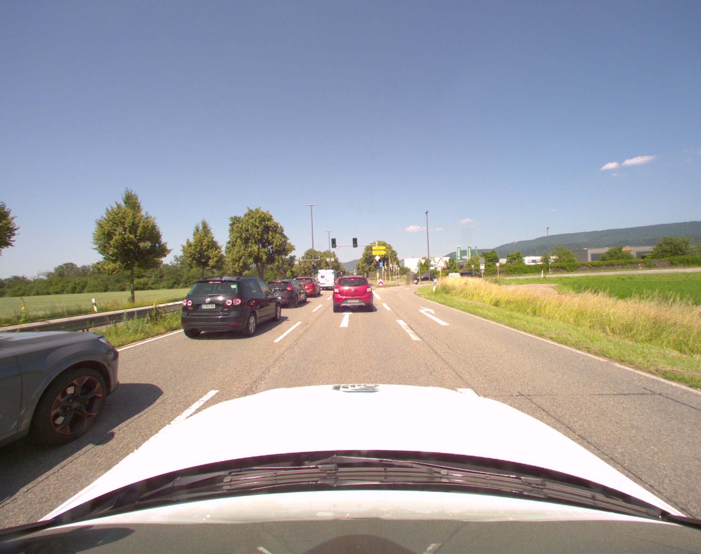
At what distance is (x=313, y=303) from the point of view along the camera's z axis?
1656 cm

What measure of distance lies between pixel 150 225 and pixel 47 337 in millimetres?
29671

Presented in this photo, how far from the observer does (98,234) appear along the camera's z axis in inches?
989

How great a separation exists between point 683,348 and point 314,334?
7.98 m

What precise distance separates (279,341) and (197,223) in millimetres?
38619

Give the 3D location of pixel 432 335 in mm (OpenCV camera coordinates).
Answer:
(2010, 1423, 7081)

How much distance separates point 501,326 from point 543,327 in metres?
0.98

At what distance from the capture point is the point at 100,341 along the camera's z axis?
126 inches

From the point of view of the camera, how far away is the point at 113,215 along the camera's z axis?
2601 cm

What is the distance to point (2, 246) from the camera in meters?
16.4

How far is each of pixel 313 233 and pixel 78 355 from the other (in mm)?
40989

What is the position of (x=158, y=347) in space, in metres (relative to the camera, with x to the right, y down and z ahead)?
(-4.26, 1.55, 6.37)

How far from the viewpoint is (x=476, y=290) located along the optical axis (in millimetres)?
17083

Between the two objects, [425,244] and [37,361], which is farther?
[425,244]

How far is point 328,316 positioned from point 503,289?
11.0 meters

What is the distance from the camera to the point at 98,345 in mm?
3092

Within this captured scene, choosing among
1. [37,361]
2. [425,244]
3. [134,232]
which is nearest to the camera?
[37,361]

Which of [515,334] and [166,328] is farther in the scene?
[166,328]

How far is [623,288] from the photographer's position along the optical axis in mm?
20985

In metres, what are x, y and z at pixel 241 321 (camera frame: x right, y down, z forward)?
(-2.73, 1.09, 7.21)

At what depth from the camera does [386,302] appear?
1626 cm

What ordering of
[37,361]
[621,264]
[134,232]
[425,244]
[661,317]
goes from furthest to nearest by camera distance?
[621,264], [425,244], [134,232], [661,317], [37,361]

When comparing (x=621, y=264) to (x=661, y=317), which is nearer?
(x=661, y=317)
